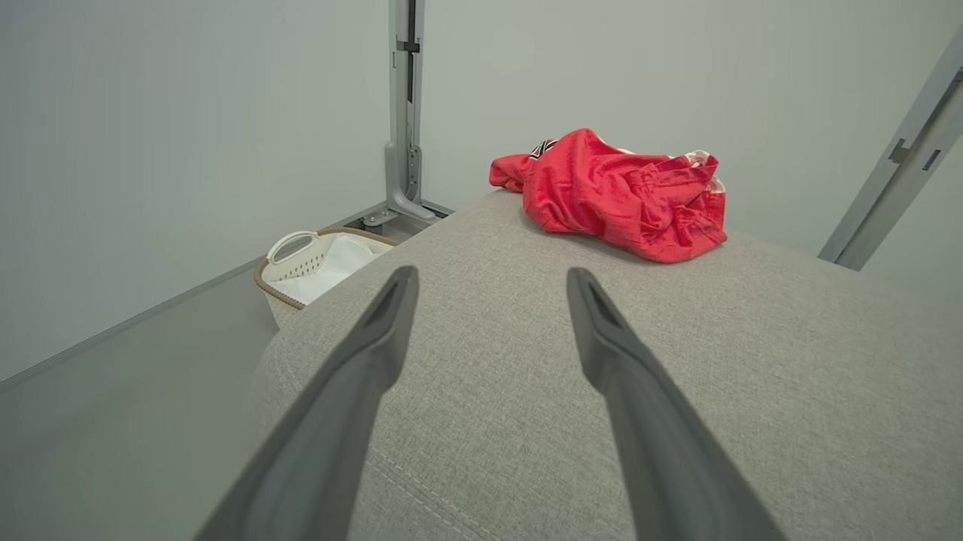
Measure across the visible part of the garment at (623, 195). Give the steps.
Physical size: about 31.0 cm
Edges: (490, 169), (724, 215)
Apparent size = sqrt((724 - 490)^2 + (215 - 169)^2) = 238 px
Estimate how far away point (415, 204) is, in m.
1.052
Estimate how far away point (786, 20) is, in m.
0.579
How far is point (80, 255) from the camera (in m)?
0.514
